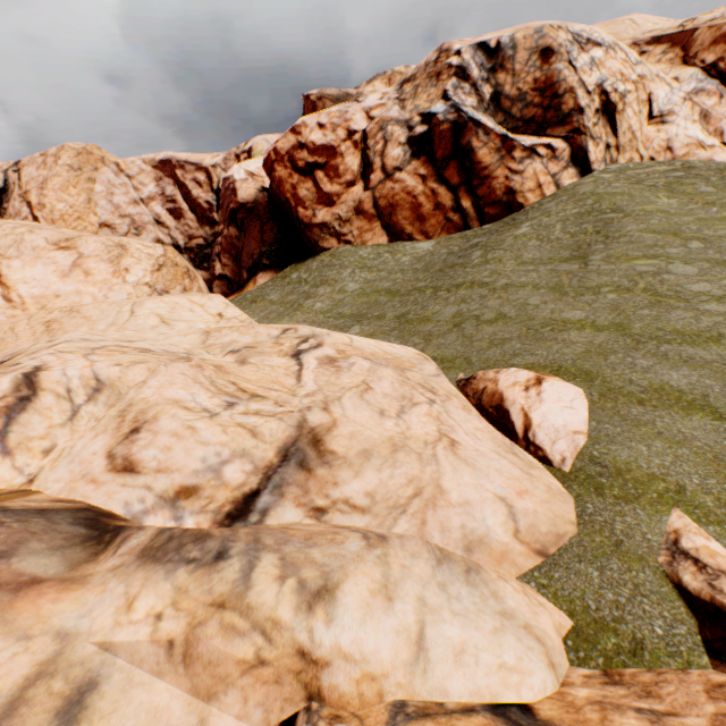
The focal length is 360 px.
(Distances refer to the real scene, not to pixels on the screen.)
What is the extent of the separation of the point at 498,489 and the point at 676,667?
9.55 ft

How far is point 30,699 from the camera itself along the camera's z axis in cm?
335

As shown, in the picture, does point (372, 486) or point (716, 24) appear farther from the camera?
point (716, 24)

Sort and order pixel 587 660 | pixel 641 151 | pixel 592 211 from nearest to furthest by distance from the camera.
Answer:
pixel 587 660 < pixel 592 211 < pixel 641 151

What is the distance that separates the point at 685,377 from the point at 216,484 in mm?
10752

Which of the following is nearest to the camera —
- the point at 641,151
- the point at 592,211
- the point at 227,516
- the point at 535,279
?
the point at 227,516

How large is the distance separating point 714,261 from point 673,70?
37.3m

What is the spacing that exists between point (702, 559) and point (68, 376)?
11554 mm

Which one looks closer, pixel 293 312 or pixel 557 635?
pixel 557 635

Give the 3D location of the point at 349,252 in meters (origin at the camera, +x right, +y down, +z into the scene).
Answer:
(-1.05, -8.89, 29.17)

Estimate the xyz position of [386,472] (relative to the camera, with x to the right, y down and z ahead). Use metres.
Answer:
(0.44, 2.05, 6.81)

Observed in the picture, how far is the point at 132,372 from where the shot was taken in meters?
8.29

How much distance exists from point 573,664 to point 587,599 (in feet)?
2.91

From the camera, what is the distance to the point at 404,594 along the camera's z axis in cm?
432

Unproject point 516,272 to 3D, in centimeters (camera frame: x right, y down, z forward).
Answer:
(743, -436, 1755)

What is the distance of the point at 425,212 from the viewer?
28.6 metres

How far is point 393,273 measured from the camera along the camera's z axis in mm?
24734

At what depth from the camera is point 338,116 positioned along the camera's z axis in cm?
3002

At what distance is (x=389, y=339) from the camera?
52.3 feet

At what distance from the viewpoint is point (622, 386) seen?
8844 mm

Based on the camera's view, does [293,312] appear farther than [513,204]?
No

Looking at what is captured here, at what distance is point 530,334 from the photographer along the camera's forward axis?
12.3 meters

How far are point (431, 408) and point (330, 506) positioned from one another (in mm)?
3414
